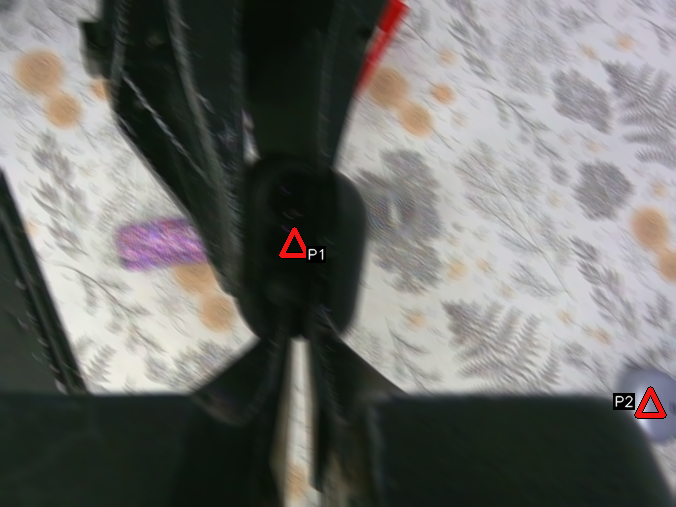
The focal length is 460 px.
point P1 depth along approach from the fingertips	18 mm
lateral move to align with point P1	2 mm to the left
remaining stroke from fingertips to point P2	72 mm
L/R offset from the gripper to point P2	297 mm to the right
